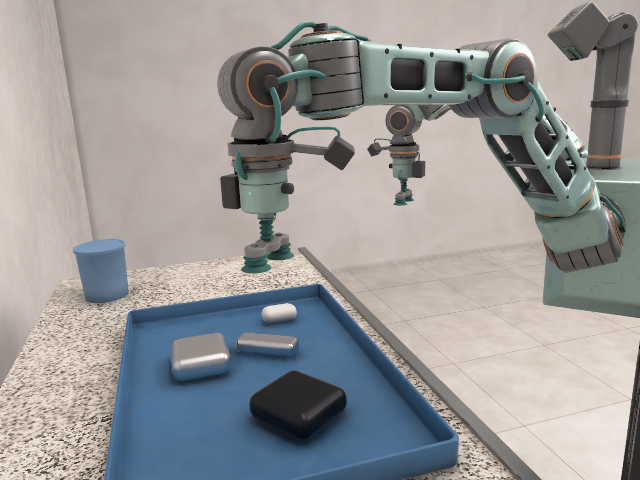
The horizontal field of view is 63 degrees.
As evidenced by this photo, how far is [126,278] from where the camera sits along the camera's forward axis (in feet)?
5.178

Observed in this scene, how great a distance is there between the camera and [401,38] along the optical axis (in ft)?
13.340

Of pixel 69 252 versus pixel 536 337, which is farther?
pixel 536 337

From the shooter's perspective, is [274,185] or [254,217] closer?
[274,185]

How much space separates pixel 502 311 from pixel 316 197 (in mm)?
1652

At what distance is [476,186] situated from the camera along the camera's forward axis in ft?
15.062

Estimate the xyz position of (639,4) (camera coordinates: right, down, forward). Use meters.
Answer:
(2.839, -2.093, 4.617)

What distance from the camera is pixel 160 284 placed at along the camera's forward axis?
166.5 cm

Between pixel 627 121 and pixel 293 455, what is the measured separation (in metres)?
5.223

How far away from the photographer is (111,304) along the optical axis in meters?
1.515

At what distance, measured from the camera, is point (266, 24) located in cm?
375.2

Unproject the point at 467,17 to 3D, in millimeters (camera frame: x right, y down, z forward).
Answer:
(1187, -1790, 4181)

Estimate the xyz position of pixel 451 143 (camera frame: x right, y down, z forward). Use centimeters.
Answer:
(111.8, -82.0, 441.6)

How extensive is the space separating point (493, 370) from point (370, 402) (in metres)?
2.024

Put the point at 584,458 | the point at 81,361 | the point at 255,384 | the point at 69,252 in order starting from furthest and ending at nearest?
1. the point at 69,252
2. the point at 584,458
3. the point at 81,361
4. the point at 255,384

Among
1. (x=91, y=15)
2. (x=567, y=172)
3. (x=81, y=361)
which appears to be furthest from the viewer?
(x=91, y=15)

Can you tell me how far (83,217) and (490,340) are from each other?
2.738 meters

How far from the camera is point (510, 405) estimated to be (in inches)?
96.70

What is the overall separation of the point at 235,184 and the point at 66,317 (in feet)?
3.623

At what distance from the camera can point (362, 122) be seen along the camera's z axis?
4.142 m

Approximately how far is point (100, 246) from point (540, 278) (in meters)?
3.477

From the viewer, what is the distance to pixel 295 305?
1426 millimetres

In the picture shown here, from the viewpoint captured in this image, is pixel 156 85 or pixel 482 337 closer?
pixel 482 337
